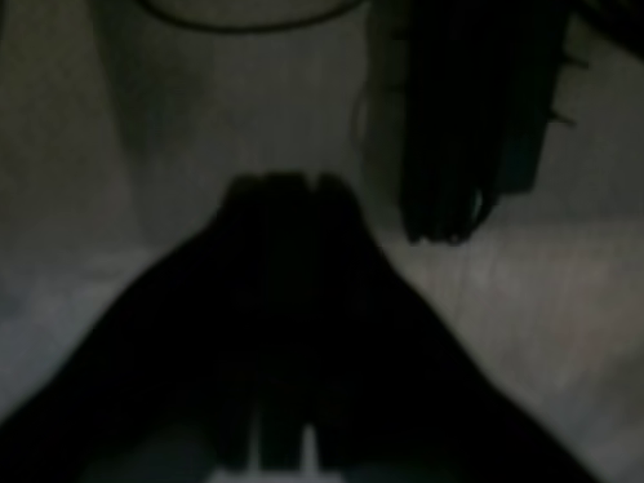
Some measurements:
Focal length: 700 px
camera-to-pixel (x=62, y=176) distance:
64.0 cm.
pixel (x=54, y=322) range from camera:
75.5 cm.
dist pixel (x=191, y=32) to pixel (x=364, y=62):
14.1 cm.
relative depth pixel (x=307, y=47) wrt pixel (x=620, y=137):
-9.4 cm.
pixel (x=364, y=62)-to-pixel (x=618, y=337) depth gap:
24.1 cm.
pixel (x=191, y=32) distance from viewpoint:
55.9 cm.
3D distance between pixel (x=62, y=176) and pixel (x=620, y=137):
51.4 cm.
